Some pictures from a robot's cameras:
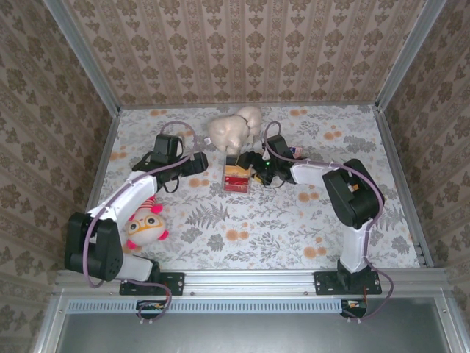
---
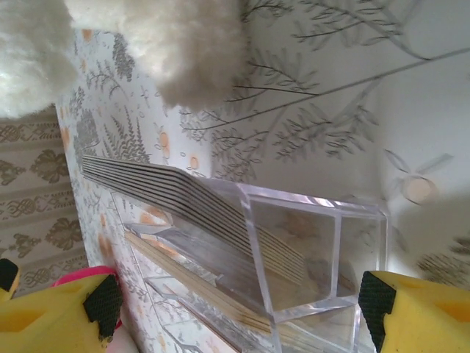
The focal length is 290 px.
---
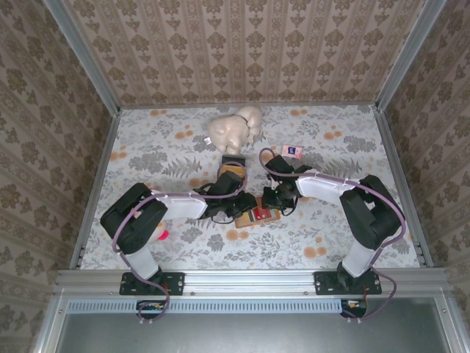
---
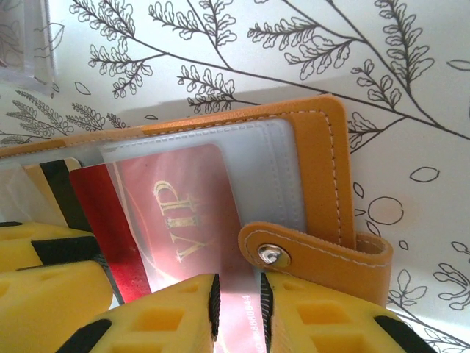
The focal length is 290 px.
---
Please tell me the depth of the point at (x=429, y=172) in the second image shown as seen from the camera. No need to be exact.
about 9 cm
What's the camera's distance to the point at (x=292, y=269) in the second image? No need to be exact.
about 12 cm
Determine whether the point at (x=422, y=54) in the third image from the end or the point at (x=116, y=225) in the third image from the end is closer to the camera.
the point at (x=422, y=54) in the third image from the end
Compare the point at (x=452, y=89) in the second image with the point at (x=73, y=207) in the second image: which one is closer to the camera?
the point at (x=452, y=89) in the second image
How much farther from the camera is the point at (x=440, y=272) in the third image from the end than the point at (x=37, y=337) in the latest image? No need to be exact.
2 cm
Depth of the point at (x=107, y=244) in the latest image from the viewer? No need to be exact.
about 10 cm
